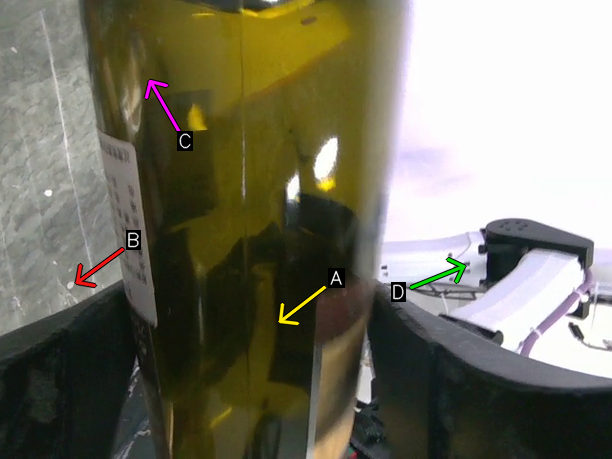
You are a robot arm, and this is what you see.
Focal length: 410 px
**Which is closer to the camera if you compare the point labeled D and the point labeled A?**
point labeled A

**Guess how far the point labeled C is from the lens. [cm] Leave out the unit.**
7.7

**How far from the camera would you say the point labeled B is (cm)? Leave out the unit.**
40.7

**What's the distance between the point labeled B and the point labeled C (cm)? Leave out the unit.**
39.8

